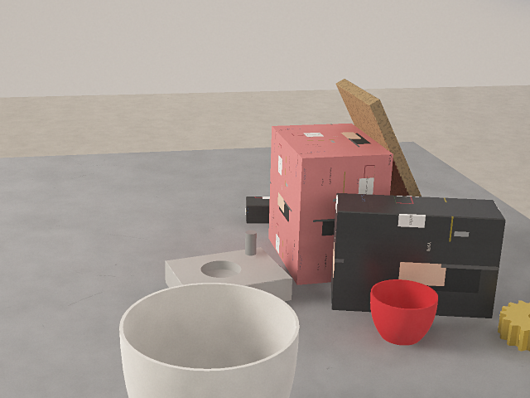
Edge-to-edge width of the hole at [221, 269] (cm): 3.3 cm
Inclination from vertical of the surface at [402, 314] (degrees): 2°
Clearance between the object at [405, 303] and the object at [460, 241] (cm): 0.9 cm
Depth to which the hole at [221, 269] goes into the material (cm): 0.8 cm
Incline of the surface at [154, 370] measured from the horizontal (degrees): 89°
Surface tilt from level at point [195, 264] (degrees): 0°
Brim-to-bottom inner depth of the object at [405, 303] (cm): 2.9 cm
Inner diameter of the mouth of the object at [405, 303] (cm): 4.6 cm
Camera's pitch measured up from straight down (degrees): 70°
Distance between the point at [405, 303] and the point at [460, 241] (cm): 6.2 cm
